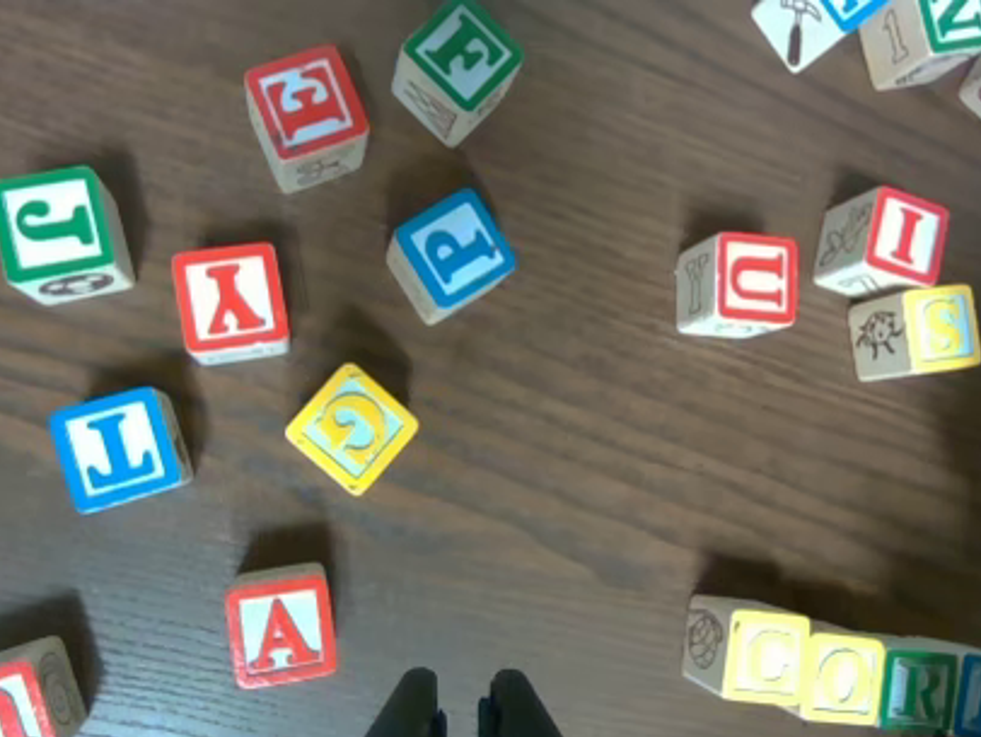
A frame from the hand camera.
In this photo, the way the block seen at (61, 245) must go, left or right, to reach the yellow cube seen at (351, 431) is right.
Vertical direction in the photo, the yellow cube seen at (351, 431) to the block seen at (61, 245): up.
